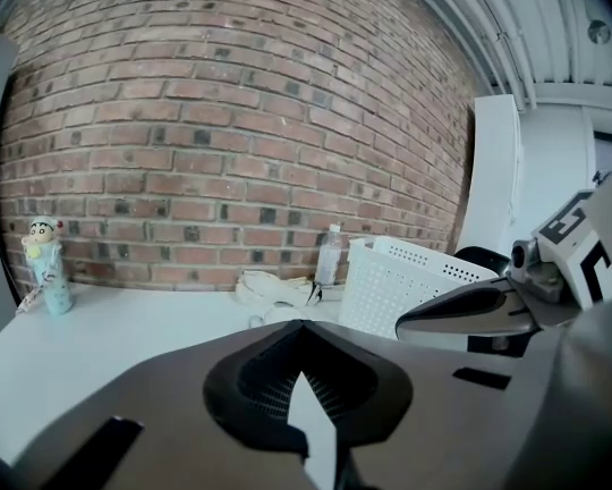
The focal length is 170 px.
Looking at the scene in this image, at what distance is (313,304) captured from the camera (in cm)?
46.5

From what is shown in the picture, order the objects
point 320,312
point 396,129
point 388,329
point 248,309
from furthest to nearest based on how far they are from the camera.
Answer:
1. point 396,129
2. point 320,312
3. point 248,309
4. point 388,329

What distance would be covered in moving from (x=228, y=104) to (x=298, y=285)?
1.592 feet

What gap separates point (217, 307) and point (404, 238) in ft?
2.46

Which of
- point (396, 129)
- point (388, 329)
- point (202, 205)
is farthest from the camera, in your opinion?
point (396, 129)

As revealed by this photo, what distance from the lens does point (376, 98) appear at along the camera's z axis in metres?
0.44

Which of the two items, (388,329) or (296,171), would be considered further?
(296,171)

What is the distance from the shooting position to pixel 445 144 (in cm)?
65.3

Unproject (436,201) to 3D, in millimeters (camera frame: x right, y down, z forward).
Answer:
(665, -215, 735)

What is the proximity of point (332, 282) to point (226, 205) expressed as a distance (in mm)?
376

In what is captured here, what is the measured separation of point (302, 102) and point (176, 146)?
13.23 inches

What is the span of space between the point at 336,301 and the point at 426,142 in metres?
0.76

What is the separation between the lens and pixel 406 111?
0.50 metres

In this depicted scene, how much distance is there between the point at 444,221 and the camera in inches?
32.57

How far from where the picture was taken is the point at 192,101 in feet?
0.90

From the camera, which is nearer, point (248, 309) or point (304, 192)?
point (248, 309)

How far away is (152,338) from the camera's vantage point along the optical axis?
24.3 cm

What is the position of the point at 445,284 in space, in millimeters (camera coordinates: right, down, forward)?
(236, 68, 242)

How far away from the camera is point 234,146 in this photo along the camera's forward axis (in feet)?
1.16

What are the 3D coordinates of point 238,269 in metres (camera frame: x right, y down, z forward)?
(-0.188, 0.069, 0.456)

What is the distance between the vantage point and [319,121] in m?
0.41

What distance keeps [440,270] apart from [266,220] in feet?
1.68

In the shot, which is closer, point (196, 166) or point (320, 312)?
point (196, 166)
